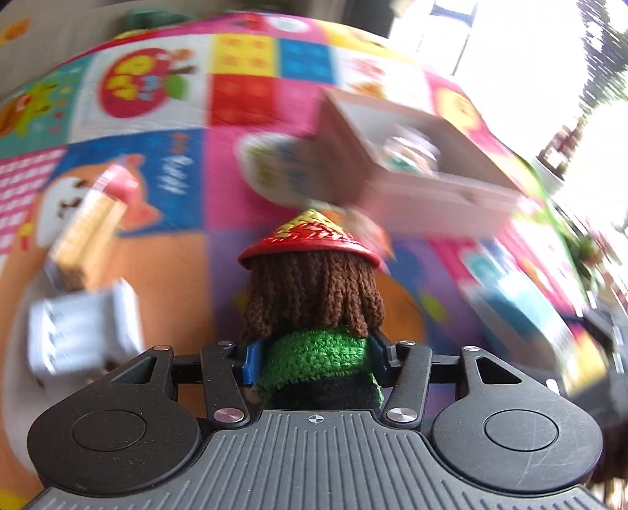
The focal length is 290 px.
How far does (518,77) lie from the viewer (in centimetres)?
160.4

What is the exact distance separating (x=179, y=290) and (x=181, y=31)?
43.7cm

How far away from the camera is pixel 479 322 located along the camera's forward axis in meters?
0.21

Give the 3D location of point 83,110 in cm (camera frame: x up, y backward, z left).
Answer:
(20.0, -26.3, 31.1)

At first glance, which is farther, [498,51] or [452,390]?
[498,51]

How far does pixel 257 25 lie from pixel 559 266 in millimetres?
610

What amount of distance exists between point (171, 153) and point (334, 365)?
0.910 ft

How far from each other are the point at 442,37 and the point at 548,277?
3049 millimetres

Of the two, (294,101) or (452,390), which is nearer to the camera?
(452,390)

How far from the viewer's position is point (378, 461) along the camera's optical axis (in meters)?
0.05

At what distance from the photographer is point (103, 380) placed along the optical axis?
63mm

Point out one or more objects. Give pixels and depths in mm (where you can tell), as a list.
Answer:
- doll (311, 314): 115 mm
- pink box (424, 172)

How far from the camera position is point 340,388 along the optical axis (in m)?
0.10

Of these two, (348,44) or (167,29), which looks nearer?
(167,29)

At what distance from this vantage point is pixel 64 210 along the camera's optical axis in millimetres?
191

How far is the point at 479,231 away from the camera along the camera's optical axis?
0.921 feet

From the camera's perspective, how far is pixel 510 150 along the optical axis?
53.3 centimetres

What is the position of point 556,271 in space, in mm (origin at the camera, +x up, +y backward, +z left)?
(-17, -302, -332)
